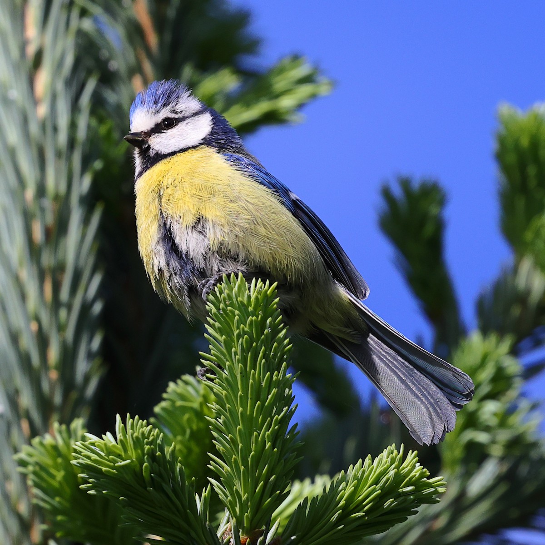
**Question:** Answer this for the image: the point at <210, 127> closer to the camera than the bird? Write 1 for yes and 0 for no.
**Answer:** 0

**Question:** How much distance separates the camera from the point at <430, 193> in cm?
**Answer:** 31.2 cm

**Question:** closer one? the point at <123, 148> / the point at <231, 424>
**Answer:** The point at <231, 424>

